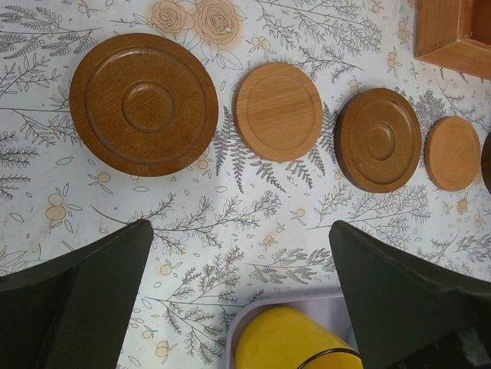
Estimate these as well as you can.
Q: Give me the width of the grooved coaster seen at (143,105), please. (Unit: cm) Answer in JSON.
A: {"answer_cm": 10.8}
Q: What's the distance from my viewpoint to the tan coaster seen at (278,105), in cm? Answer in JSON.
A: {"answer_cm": 27.1}
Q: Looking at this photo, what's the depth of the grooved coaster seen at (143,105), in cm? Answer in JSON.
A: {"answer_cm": 23.1}
